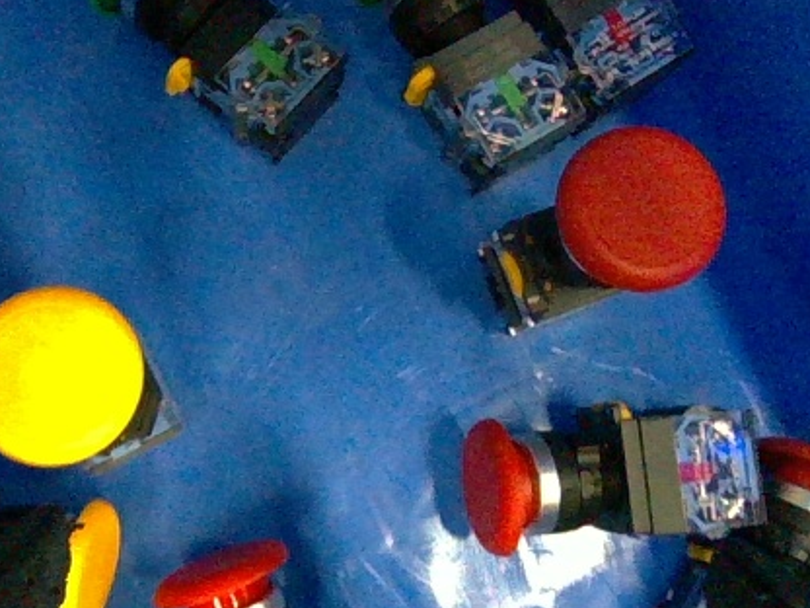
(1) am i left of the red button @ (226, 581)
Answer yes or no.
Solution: No.
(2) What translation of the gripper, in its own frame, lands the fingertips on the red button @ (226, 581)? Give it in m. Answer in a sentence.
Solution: Measured from the fingertips in the end effector's frame, the red button @ (226, 581) lies 0.03 m left, 0.08 m down and 0.07 m forward.
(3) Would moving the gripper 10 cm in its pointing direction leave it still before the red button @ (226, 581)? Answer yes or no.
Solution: No.
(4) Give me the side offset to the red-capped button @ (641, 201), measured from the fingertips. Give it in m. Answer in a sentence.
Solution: The left/right gap between the gripper fingers and the red-capped button @ (641, 201) measures 0.06 m right.
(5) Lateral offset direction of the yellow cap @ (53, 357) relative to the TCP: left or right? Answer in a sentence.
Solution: In the photo, the yellow cap @ (53, 357) is found to the left of the gripper.
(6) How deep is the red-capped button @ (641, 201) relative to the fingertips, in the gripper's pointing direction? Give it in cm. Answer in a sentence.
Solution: Ignoring sideways offset, the red-capped button @ (641, 201) is ahead of the fingertips along the gripper's axis by 9 cm.
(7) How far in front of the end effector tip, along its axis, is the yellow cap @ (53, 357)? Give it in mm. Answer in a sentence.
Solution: For the fingertips to be even with the yellow cap @ (53, 357), the arm must advance 64 mm.
